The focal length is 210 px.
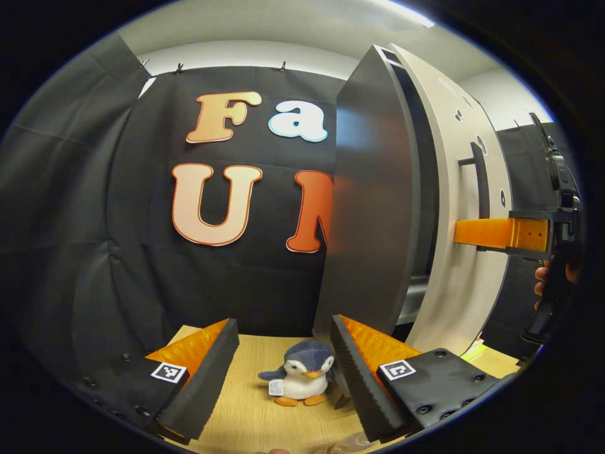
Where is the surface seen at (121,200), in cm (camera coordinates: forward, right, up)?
(49.4, -62.6, 11.2)

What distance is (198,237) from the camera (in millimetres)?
600

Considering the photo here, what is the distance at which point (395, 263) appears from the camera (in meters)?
0.247

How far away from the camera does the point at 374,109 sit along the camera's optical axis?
314 millimetres

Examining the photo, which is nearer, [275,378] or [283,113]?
[275,378]

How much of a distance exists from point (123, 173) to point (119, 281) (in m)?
0.444

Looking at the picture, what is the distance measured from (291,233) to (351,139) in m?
0.373

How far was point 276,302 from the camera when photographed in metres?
0.646

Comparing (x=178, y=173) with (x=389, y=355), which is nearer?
(x=389, y=355)

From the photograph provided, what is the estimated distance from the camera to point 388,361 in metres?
0.077

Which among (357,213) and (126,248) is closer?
(357,213)

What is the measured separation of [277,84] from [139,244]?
0.940 meters

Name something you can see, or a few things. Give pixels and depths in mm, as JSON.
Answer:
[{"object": "cabinet", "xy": [377, 208], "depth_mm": 316}, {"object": "plush penguin", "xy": [300, 373], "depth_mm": 285}]

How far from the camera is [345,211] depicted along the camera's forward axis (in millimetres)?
459

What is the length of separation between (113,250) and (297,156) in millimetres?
765

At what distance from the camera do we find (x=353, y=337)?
0.365 feet

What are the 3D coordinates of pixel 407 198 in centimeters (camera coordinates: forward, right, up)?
(23.6, 13.6, 4.1)

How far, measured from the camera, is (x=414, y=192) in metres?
0.226
